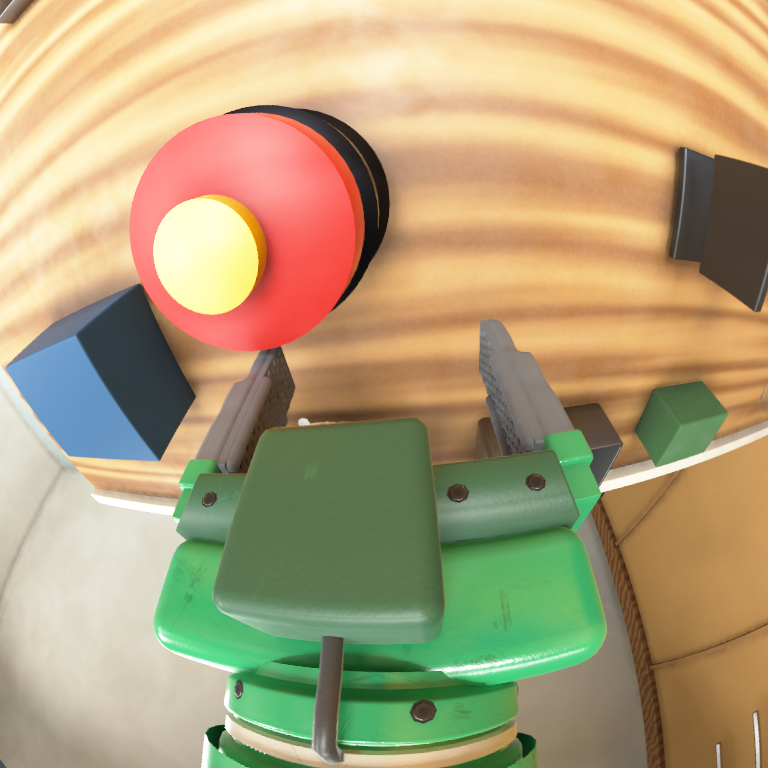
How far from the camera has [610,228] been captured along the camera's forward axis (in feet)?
0.57

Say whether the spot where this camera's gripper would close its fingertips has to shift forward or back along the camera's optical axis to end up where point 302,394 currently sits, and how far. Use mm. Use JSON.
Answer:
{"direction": "forward", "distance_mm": 114}

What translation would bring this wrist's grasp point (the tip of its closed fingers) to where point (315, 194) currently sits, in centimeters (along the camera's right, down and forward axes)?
(-2.0, -4.6, -6.7)

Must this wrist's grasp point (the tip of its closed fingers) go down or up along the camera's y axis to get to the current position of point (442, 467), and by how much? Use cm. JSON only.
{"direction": "down", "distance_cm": 3.3}

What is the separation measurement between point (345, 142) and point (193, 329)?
99 millimetres

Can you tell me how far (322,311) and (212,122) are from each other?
0.271ft

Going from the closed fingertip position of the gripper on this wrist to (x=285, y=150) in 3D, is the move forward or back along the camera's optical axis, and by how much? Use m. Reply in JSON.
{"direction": "back", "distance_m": 0.076}

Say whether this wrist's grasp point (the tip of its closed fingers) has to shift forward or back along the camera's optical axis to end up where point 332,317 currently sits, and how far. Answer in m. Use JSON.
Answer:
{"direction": "forward", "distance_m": 0.069}

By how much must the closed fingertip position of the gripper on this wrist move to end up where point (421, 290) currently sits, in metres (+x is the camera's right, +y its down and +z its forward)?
(0.026, -0.049, 0.056)

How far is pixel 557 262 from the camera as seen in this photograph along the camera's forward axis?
0.639 ft

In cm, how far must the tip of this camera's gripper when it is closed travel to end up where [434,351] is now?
9.5

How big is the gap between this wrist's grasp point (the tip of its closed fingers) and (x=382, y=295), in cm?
7.4

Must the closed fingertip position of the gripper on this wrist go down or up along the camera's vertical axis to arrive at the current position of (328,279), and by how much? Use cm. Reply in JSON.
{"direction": "up", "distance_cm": 2.3}

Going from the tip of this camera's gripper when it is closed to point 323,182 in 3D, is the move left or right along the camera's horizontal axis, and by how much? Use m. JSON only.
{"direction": "left", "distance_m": 0.018}

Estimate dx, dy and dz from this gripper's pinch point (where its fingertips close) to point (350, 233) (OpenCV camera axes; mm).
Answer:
(-10, -37, -55)

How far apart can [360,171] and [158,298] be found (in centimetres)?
9.8

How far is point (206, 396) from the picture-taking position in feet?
0.90

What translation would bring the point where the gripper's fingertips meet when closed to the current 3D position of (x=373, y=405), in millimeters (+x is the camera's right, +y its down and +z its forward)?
(-8, 32, 121)

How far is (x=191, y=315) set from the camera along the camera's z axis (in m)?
0.11

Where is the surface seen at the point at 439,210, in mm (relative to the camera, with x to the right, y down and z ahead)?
(34, -106, 179)
